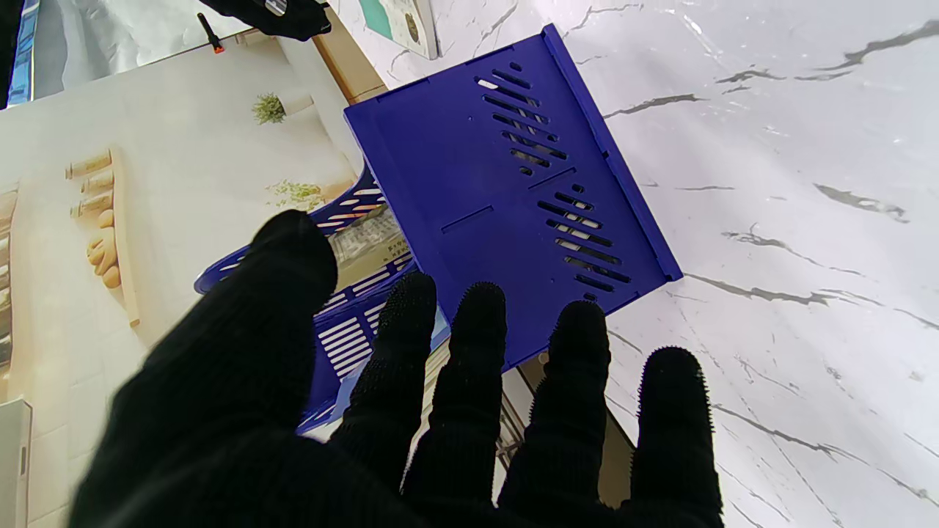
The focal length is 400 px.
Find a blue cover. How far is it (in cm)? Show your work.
Location: (503, 177)
Edge pixels: (411, 247), (614, 143)
Size in the image = √((614 - 411)² + (247 - 143)²) = 228 px
Physical size ≈ 12.5 cm
Depth = focal length × physical size / size in the image = 400 × 12.5 / 228 = 21.9 cm
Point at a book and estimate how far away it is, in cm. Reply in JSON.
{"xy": [412, 31], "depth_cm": 39.9}
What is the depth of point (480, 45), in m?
0.300
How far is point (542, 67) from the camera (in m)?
0.224
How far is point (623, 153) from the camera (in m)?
0.216
